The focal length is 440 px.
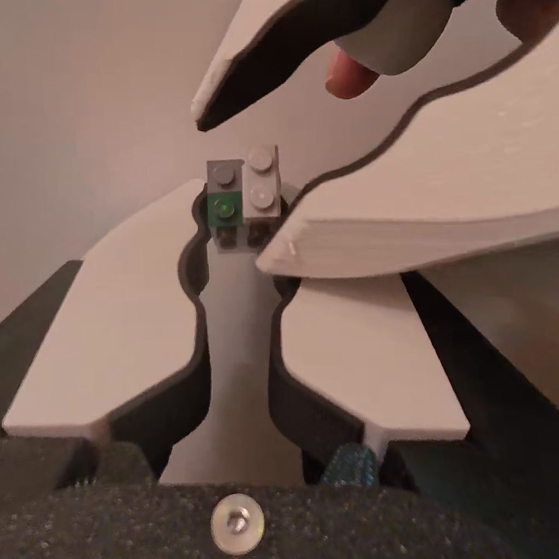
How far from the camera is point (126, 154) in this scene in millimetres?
193

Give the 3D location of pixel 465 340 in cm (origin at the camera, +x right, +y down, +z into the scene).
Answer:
(3.2, 1.0, 8.2)

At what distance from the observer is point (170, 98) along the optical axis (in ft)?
0.644

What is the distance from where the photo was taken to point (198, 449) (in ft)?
0.565

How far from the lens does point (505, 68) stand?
61 mm

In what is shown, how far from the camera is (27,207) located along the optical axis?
19.2 centimetres

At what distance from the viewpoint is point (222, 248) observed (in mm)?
115

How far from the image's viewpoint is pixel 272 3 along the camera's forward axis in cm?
7.8

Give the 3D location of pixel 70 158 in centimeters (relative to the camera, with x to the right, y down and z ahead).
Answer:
(-9.9, -5.8, 19.5)

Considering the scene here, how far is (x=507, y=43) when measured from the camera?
0.190 meters

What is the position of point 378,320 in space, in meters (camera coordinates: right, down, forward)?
(0.018, 0.006, 0.084)

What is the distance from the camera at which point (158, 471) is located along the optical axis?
173 mm
